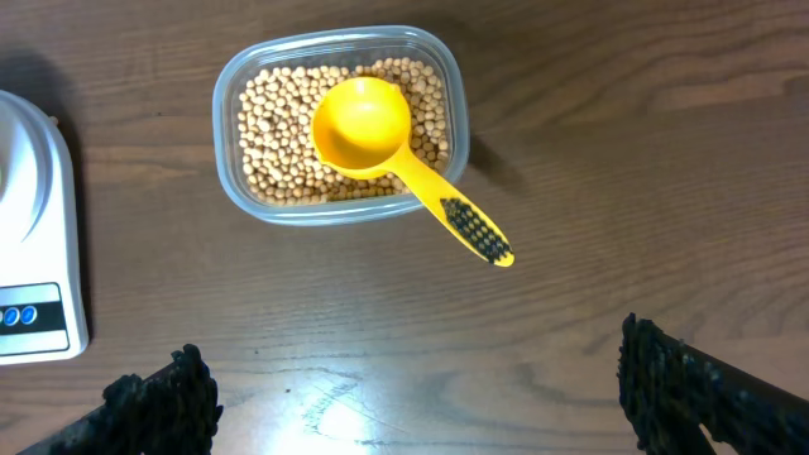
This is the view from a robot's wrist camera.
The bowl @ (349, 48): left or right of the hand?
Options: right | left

left

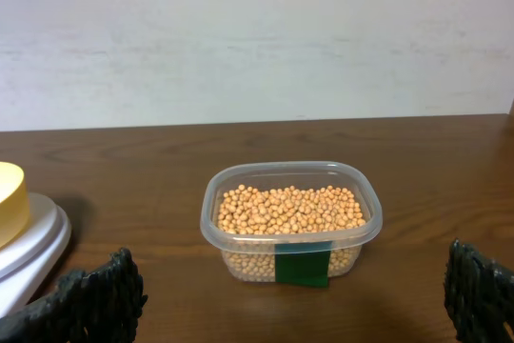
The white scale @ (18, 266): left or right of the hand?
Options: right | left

left

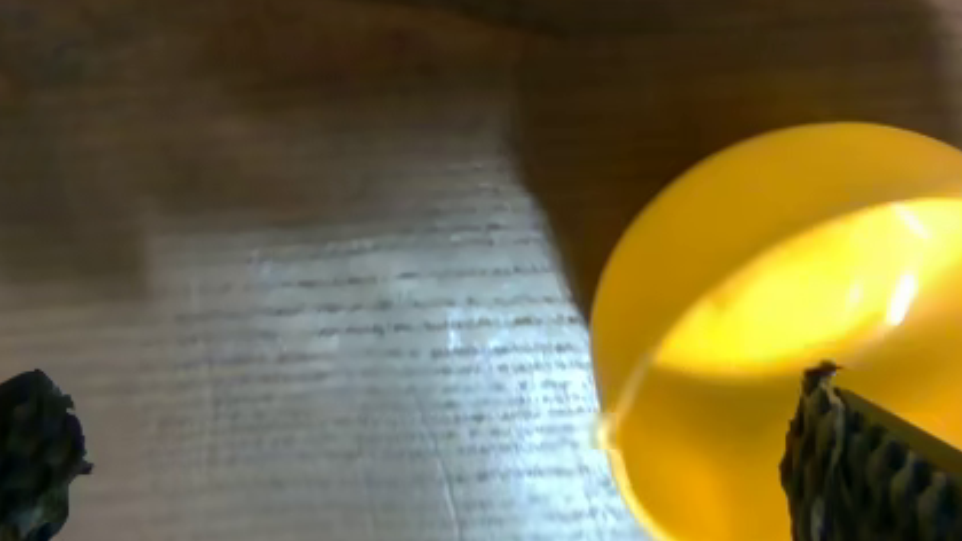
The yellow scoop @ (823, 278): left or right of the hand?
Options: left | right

right

